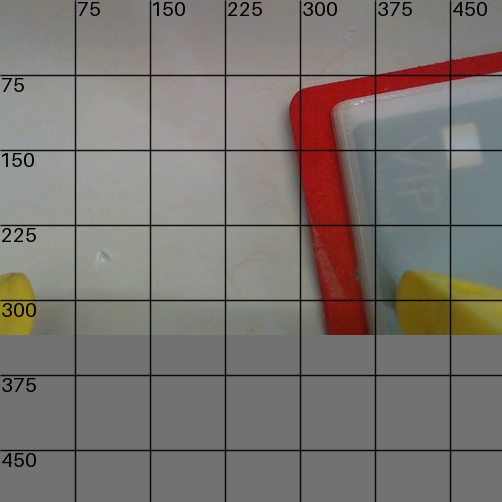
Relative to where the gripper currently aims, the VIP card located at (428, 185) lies 0.06 metres right and 0.02 metres up.
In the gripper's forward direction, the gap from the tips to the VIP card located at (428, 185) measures 0.02 metres.
